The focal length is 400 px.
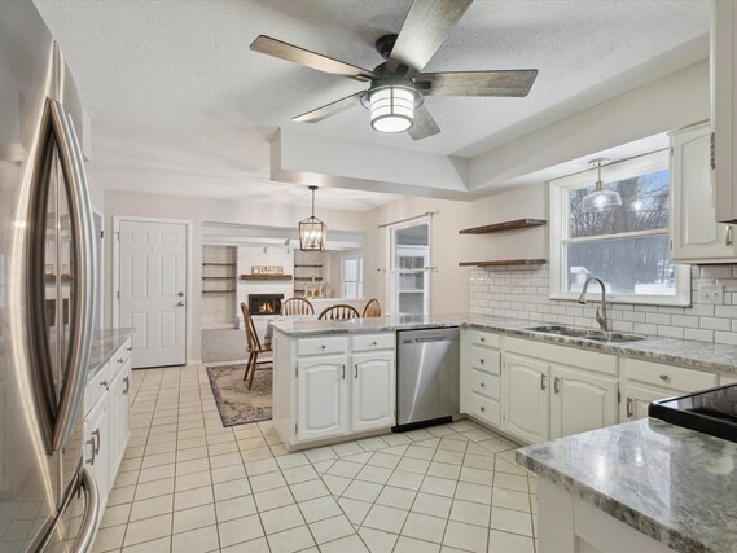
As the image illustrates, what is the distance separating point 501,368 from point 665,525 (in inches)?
99.9

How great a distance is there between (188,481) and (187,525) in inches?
19.1

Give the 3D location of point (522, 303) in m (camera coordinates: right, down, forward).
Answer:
(1.44, 0.25, 3.70)

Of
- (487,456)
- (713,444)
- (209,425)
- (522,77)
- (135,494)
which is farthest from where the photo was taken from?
(209,425)

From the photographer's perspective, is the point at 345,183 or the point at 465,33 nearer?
the point at 465,33

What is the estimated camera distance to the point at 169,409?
383cm

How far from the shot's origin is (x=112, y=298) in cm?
524

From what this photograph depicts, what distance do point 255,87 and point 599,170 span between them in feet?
8.27

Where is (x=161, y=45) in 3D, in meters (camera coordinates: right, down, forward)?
(-1.06, -1.18, 2.05)

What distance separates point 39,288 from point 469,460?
2.69 m

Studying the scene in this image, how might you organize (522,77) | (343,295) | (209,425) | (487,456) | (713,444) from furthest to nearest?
(343,295) → (209,425) → (487,456) → (522,77) → (713,444)

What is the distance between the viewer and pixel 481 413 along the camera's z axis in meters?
3.27

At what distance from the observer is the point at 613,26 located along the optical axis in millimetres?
1873

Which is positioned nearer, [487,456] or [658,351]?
[658,351]

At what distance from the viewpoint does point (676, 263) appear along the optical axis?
2281 millimetres

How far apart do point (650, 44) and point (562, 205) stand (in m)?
1.52

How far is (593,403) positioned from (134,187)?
18.0ft

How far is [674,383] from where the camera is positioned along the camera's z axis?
1.98m

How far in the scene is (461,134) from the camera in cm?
322

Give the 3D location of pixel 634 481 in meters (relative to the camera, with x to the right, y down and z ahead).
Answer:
(0.51, 0.40, 0.77)

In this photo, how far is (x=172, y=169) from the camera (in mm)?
4331

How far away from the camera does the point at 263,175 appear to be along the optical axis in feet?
14.8
